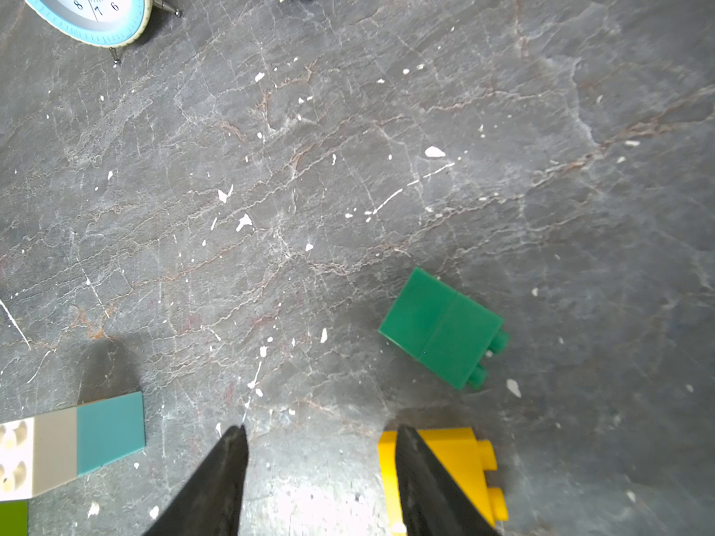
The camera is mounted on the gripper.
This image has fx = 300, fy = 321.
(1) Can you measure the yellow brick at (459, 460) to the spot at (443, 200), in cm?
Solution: About 10.3 centimeters, straight-line.
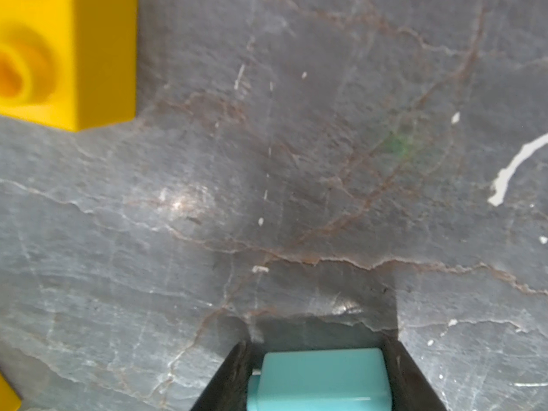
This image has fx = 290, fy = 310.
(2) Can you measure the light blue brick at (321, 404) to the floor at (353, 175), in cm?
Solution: About 6.0 centimeters, straight-line.
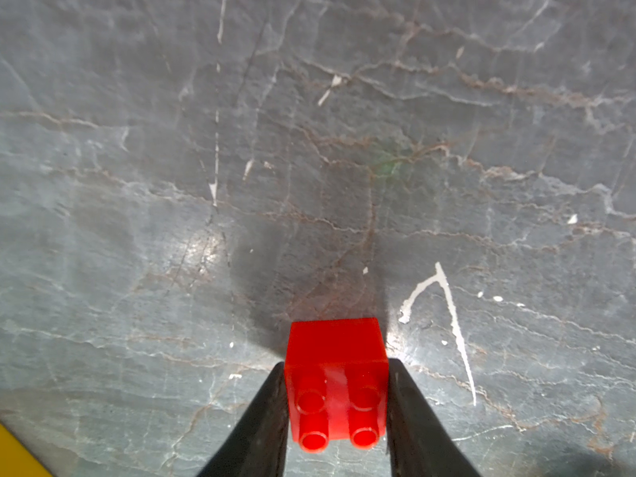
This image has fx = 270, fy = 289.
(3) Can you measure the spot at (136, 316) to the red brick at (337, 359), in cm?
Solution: About 7.1 centimeters, straight-line.
